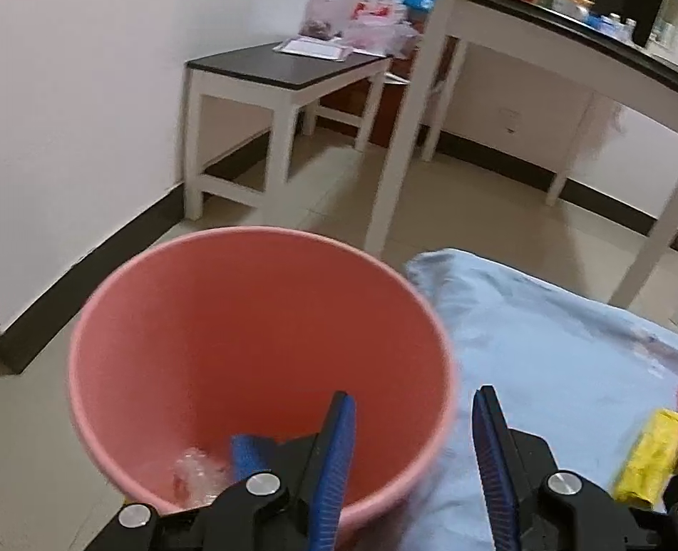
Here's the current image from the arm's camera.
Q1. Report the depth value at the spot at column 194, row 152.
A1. From where the picture was taken, the spot at column 194, row 152 is about 108.6 cm away.

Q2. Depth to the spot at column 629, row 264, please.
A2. Along the camera's viewing axis, the spot at column 629, row 264 is 153.6 cm out.

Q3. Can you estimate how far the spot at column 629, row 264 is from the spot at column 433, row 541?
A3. As the crow flies, the spot at column 433, row 541 to the spot at column 629, row 264 is 178.3 cm.

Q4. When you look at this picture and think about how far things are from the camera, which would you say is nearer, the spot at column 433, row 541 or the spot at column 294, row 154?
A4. Comparing the spot at column 433, row 541 with the spot at column 294, row 154, the nearer to the camera is the spot at column 433, row 541.

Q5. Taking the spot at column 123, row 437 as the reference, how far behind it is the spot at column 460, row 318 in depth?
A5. Seen from the camera, the spot at column 460, row 318 lies further off than the spot at column 123, row 437 by about 7.8 cm.

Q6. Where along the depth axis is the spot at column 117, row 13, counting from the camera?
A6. The spot at column 117, row 13 sits 65.2 cm from the camera.

